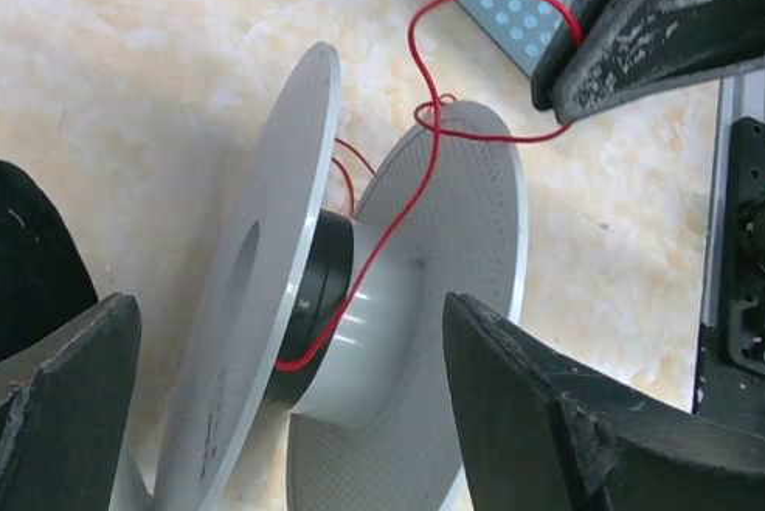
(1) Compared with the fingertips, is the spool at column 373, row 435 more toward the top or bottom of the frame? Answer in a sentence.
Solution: The spool at column 373, row 435 is nearer the bottom of the frame than the fingertips.
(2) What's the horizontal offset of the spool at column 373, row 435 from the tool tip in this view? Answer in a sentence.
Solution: To be in line with the spool at column 373, row 435, the fingertips should slide 30 millimeters to the right.
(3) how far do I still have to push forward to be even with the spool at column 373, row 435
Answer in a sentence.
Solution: For the fingertips to be even with the spool at column 373, row 435, the arm must advance 18 millimeters.
